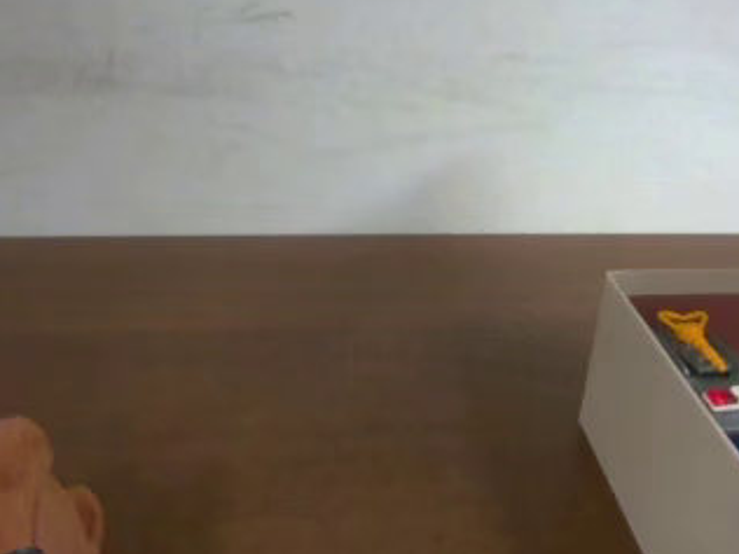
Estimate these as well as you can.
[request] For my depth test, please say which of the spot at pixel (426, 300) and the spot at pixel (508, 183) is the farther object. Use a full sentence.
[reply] Of the spot at pixel (426, 300) and the spot at pixel (508, 183), the more distant from the viewpoint is the spot at pixel (508, 183).
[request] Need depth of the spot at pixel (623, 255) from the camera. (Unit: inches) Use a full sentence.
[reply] The camera's distance to the spot at pixel (623, 255) comes out to 24 in.
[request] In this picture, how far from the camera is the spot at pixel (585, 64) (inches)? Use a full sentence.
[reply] Seen from the camera, the spot at pixel (585, 64) lies at a depth of 23 in.
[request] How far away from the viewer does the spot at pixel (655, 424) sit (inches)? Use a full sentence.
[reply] Measured from the camera, the spot at pixel (655, 424) is 12 in away.
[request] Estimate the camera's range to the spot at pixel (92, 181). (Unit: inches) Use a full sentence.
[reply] Looking through the camera, the spot at pixel (92, 181) is about 23 in away.
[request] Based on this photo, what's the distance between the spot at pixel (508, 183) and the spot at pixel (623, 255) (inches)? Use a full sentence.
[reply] Taking depth into account, the spot at pixel (508, 183) and the spot at pixel (623, 255) are 4 in apart.
